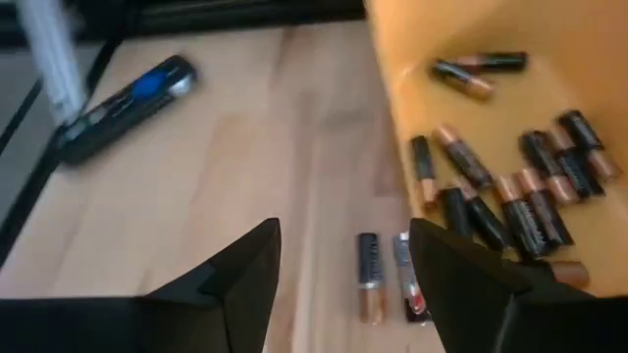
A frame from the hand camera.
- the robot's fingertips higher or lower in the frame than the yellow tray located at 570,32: lower
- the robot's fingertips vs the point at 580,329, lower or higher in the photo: higher
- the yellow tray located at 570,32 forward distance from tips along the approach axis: 12.9 cm
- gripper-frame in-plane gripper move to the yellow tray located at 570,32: right 15.1 cm, up 7.1 cm
